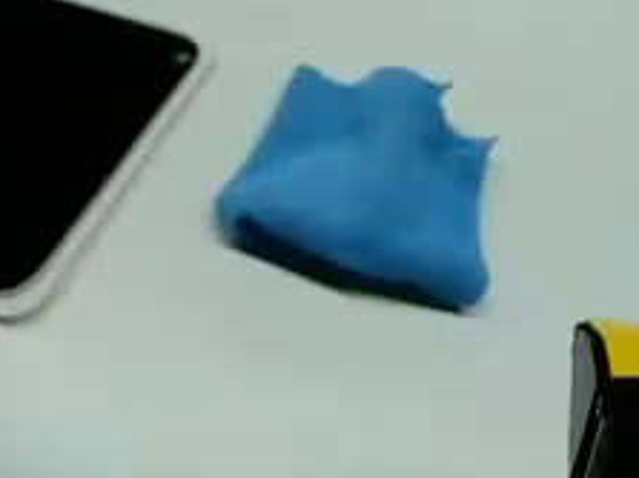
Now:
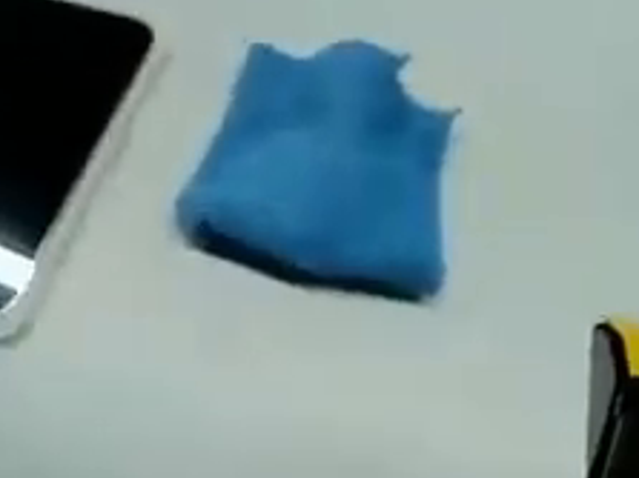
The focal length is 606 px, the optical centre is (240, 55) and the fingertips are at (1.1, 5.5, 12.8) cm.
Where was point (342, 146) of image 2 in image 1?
[384, 160]
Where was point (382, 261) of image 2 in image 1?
[426, 268]
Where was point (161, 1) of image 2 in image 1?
[206, 23]
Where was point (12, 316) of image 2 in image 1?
[31, 296]
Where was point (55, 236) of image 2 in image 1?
[84, 224]
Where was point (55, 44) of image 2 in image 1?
[97, 51]
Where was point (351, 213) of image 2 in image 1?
[393, 222]
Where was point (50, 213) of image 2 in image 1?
[80, 202]
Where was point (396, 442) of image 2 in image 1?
[435, 455]
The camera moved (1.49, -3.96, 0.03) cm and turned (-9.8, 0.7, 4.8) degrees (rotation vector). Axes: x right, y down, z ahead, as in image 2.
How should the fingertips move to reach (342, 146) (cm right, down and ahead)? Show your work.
Same point in image 1: (384, 160)
Lens distortion: small
With the camera's turn undone = (384, 160) rotated by (9.8, -0.7, -4.8) degrees = (378, 43)
Shift in y = 43 - 146 = -103 px
Pixels from centre = 43 - 55 = -12 px
Depth = (focal length * move down - pixels from centre * move ahead) / shift = (606 * (-3.96) - (-12) * 0.03) / (-103) = (-2399.76 - (-0.36)) / (-103) = -2399.4 / (-103) = 23.3 cm
Right of the camera = (x - centre x) * depth / focal length = (342 - 240) * 23.3 / 606 = 3.9 cm
Down from the camera = (y - centre y) * depth / focal length = (146 - 55) * 23.3 / 606 = 3.5 cm
Offset = (right, down, depth) - fingertips = (3.9, 3.5, 23.3) - (1.1, 5.5, 12.8) = (2.8, -2.0, 10.5) cm
Between the fingers? no
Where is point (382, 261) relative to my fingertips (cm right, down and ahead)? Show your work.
Same point in image 1: (426, 268)
Lens distortion: large, but it mostly cancels out here
With the camera's turn undone = (426, 268) rotated by (9.8, -0.7, -4.8) degrees = (423, 142)
Shift in y = 142 - 261 = -119 px
Pixels from centre = 142 - 55 = 87 px
Depth = (focal length * move down - pixels from centre * move ahead) / shift = (606 * (-3.96) - 87 * 0.03) / (-119) = (-2399.76 - 2.61) / (-119) = -2402.37 / (-119) = 20.2 cm
Right of the camera ~ 5.0 cm
Down from the camera ~ 7.3 cm
Offset = (right, down, depth) - fingertips = (5.0, 7.3, 20.2) - (1.1, 5.5, 12.8) = (3.9, 1.8, 7.4) cm
Between the fingers? no
